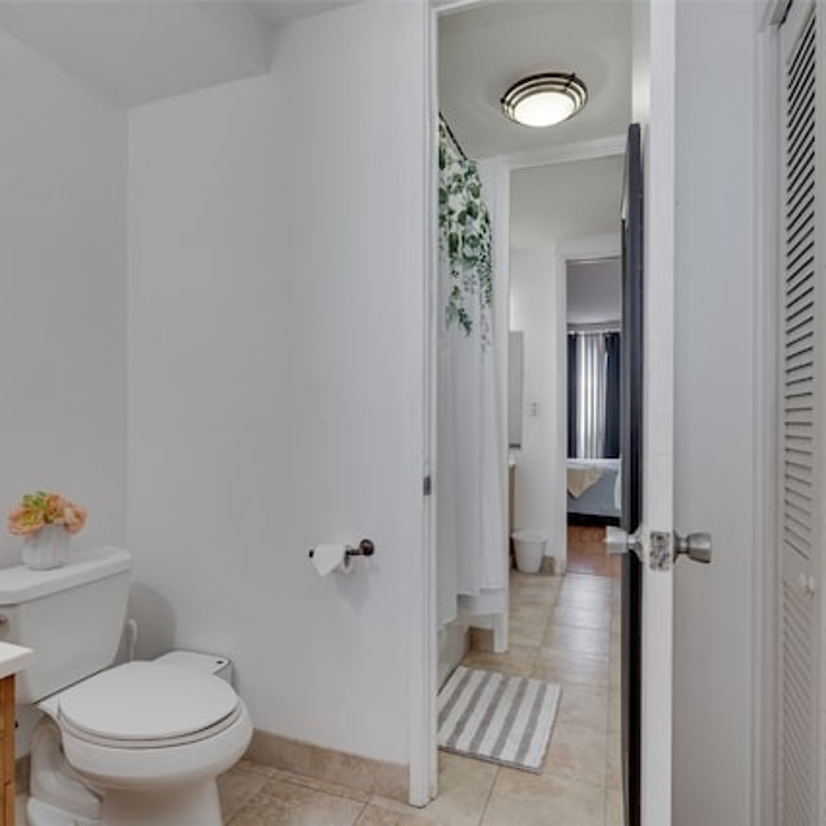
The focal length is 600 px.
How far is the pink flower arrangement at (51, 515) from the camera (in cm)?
156.6
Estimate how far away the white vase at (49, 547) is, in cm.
157.5
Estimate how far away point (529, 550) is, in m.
3.850
